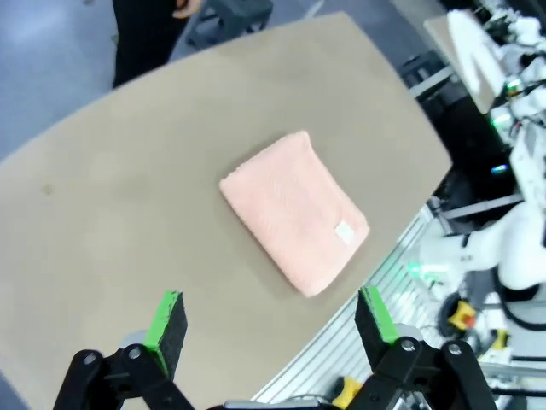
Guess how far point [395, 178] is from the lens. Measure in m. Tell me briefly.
Looking through the camera, point [395, 178] is about 0.737 m away.
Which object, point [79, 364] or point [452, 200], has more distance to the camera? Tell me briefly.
Of point [79, 364] and point [452, 200], the more distant from the viewpoint is point [452, 200].
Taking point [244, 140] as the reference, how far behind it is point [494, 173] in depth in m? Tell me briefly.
Relative to point [244, 140], point [494, 173] is further back by 1.585 m.
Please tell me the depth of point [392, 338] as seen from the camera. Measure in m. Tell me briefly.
The z-distance from the camera to point [392, 338] is 0.100 m.
